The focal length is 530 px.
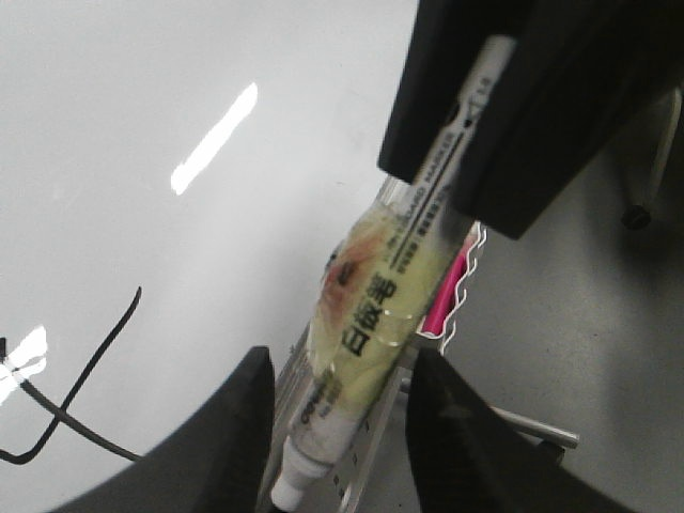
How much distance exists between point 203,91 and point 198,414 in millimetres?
217

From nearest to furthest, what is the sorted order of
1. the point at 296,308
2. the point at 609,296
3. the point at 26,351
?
the point at 26,351 < the point at 296,308 < the point at 609,296

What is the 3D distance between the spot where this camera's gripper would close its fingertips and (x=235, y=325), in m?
0.142

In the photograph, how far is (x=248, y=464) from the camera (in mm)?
90

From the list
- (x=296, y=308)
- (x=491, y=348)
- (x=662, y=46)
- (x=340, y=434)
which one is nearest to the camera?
(x=662, y=46)

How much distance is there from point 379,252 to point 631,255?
1446 mm

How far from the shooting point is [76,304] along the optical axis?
0.682ft

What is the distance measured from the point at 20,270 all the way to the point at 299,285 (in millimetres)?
127

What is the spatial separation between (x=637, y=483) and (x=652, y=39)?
48.95 inches

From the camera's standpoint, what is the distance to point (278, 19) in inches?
12.40

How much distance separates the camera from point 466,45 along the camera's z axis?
9.7 cm

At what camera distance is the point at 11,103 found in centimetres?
21.1

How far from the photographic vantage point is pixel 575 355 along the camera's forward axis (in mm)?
1190

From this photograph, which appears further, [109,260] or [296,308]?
[296,308]

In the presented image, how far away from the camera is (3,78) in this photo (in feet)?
0.693

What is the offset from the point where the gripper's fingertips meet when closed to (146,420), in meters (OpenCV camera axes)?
(-0.078, 0.042, 0.097)

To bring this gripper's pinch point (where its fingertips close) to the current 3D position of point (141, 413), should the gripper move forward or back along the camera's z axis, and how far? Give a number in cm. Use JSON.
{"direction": "forward", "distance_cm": 9.7}

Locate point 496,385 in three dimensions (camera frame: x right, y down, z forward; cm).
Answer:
(32.5, 31.8, 112.2)

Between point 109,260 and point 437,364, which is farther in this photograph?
point 109,260

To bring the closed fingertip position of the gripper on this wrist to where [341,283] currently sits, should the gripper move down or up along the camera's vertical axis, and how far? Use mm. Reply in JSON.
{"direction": "up", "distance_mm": 22}

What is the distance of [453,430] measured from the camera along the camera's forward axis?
0.084 m

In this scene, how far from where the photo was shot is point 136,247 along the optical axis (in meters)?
0.228

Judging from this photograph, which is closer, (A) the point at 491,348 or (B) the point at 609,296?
(A) the point at 491,348

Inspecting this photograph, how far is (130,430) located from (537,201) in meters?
0.183

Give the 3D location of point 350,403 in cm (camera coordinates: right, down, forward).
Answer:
(0.2, 3.6, 11.3)

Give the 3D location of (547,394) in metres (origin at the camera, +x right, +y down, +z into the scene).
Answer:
(0.436, 0.340, 1.129)

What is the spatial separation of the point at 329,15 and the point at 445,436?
31.3 centimetres
